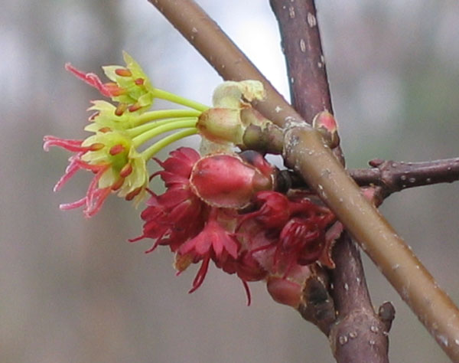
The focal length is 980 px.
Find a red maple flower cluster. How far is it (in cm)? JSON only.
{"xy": [229, 224], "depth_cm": 5.8}
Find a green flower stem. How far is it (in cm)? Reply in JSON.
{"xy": [155, 125], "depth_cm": 6.0}
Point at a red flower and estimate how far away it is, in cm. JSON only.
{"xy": [284, 231], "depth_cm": 5.7}
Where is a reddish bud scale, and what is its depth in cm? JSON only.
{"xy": [226, 181], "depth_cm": 5.6}
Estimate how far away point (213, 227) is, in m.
0.058
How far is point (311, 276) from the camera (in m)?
0.059
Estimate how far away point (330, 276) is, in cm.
6.0
